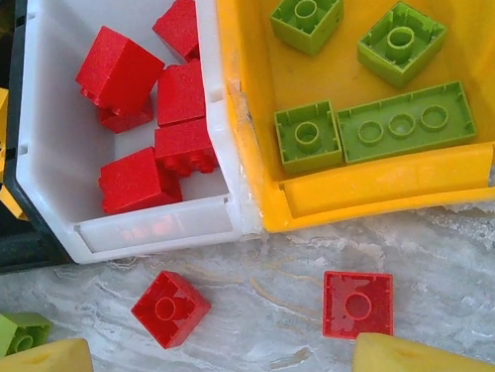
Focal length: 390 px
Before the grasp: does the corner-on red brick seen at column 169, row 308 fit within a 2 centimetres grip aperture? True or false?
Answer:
false
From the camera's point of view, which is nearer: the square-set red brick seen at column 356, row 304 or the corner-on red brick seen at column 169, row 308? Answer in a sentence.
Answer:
Between the corner-on red brick seen at column 169, row 308 and the square-set red brick seen at column 356, row 304, the nearer to the camera turns out to be the square-set red brick.
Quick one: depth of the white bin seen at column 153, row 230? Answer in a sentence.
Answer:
The distance from the camera to the white bin seen at column 153, row 230 is 21.6 centimetres.
